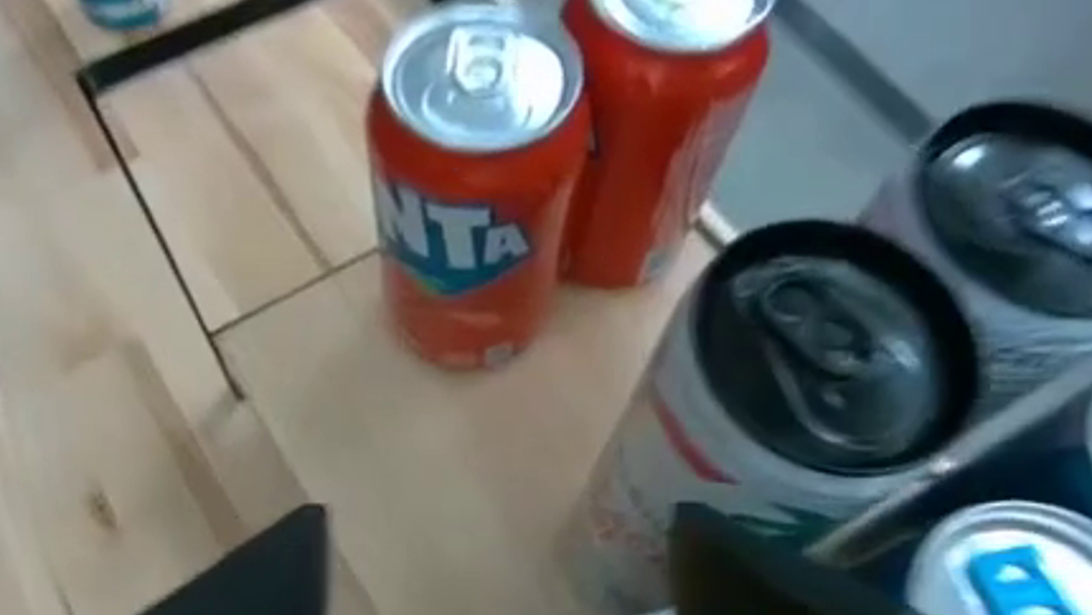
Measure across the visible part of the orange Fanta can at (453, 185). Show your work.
True size ~ 5.7 cm
Endpoints: (374, 185), (575, 185)
Size in pixels = 575 - 374 = 201 px
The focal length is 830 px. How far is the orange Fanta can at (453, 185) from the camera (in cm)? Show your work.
Distance from the camera = focal length * true size / size in pixels = 830 * 5.7 / 201 = 23.5 cm
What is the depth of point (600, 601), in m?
0.275
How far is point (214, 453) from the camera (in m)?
0.355
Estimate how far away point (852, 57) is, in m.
1.585
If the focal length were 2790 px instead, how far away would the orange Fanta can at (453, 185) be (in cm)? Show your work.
Distance from the camera = focal length * true size / size in pixels = 2790 * 5.7 / 201 = 79.1 cm
